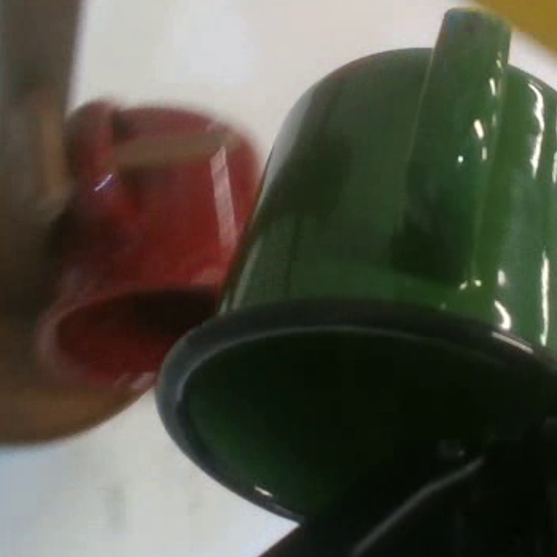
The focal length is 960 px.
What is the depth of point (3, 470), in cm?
42.2
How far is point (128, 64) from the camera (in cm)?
52.7
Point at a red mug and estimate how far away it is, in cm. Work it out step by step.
Location: (166, 179)
Endpoints: (129, 387), (169, 108)
Size in pixels = sqrt((169 - 129)^2 + (387 - 108)^2) = 282 px
True size: about 11.7 cm
Depth = focal length * true size / size in pixels = 960 * 11.7 / 282 = 39.8 cm
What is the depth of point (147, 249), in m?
0.346
